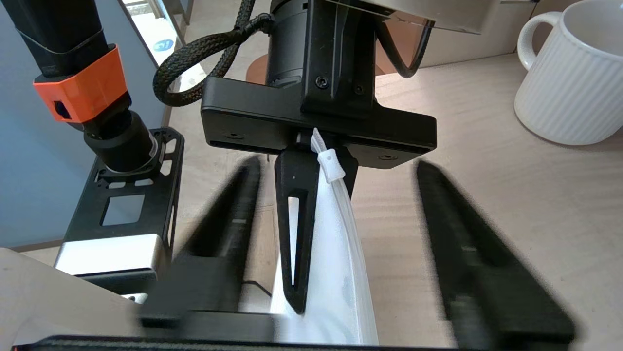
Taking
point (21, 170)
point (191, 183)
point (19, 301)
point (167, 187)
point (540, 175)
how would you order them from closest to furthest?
point (19, 301), point (540, 175), point (167, 187), point (21, 170), point (191, 183)

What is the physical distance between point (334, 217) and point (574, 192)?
26.2cm

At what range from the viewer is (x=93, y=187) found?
1.700ft

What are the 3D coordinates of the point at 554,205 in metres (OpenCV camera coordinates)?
(0.204, 0.027, 0.268)

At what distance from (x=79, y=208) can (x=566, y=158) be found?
65.0 cm

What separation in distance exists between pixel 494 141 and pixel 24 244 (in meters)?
1.526

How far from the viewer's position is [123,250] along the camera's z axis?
44.1 cm

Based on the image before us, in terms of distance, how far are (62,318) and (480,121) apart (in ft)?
1.425

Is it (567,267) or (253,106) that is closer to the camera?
(253,106)

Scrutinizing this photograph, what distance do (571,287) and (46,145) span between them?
1.077m

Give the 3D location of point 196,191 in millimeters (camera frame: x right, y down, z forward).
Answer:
(-494, 71, 1292)

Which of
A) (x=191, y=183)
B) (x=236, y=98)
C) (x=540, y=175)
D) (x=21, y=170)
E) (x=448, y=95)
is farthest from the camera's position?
(x=191, y=183)

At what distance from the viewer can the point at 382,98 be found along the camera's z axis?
1.195 feet

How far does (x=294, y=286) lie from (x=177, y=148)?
51.6 centimetres

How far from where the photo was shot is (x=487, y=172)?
0.964ft

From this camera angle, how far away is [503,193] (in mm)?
279

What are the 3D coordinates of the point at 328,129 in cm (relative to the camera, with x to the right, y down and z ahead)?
(0.6, -2.1, 14.4)

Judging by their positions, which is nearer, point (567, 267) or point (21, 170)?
point (567, 267)

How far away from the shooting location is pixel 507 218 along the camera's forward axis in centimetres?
26.4

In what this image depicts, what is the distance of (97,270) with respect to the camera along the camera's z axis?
0.425m

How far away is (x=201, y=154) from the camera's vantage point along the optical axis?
4.646 feet

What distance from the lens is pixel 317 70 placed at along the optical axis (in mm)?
136

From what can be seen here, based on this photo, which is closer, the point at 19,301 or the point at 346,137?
the point at 346,137
